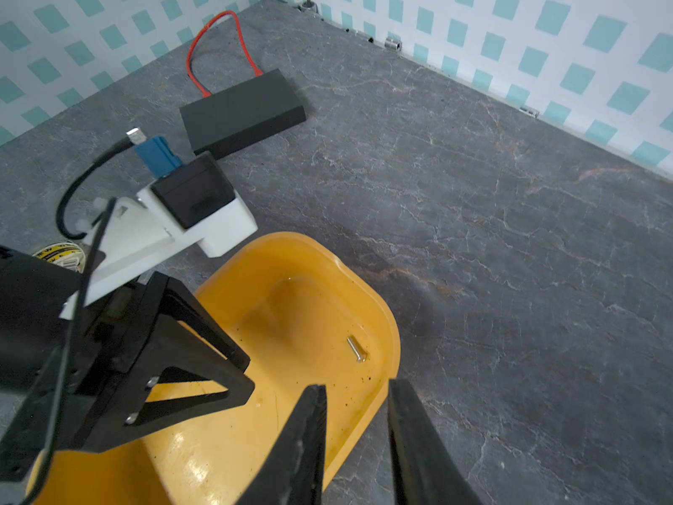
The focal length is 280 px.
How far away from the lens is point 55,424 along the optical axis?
0.124m

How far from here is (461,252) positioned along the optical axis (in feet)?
0.984

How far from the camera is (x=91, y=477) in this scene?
230 millimetres

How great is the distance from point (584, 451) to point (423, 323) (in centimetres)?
15.0

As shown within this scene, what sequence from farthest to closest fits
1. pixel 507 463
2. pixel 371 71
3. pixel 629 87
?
pixel 371 71
pixel 629 87
pixel 507 463

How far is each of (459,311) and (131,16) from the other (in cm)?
72.8

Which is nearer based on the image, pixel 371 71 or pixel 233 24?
pixel 371 71

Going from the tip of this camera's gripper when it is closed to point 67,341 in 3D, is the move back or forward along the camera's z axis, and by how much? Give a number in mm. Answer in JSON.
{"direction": "forward", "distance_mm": 27}

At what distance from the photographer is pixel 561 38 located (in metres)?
0.336

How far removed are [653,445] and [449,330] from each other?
0.551 ft

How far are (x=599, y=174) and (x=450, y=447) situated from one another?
1.129ft

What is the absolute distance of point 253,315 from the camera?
297mm

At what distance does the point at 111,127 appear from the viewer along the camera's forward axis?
0.471 meters

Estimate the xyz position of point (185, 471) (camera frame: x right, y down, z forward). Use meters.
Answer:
(-0.122, 0.166, 0.245)

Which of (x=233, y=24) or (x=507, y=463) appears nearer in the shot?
(x=507, y=463)

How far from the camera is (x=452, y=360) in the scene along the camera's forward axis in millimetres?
254

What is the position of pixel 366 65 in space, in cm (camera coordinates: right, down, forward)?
(5.3, -29.7, 47.0)

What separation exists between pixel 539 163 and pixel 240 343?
1.320 feet

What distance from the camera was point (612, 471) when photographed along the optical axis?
0.674 feet

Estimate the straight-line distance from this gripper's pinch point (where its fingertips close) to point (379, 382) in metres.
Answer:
0.165

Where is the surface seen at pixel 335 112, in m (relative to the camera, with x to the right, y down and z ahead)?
(0.001, -0.200, 0.426)

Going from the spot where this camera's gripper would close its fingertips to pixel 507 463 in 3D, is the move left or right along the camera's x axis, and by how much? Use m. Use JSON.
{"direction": "right", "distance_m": 0.127}

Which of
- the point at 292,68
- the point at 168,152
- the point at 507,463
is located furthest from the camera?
the point at 292,68

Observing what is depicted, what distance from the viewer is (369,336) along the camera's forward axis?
0.271 m

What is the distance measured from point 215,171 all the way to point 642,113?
0.494m

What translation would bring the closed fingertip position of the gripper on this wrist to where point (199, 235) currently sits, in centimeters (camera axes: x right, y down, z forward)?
(-7.9, -5.6, 5.7)

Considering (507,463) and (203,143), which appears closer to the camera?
(507,463)
